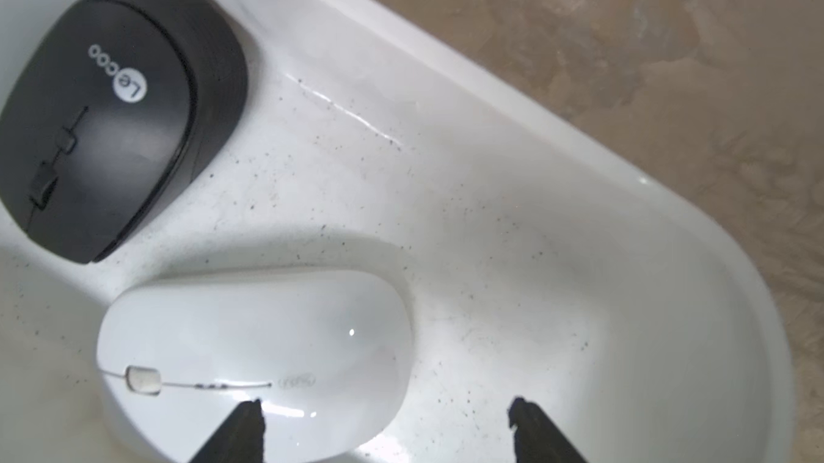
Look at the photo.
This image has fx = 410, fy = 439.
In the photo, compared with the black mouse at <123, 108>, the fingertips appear lower.
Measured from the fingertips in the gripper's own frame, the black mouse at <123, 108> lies 8.4 cm to the left, 5.3 cm up and 6.3 cm forward.
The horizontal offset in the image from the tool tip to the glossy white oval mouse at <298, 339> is 2.9 cm to the left.
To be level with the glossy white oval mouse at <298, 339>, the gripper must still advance 3.5 cm.
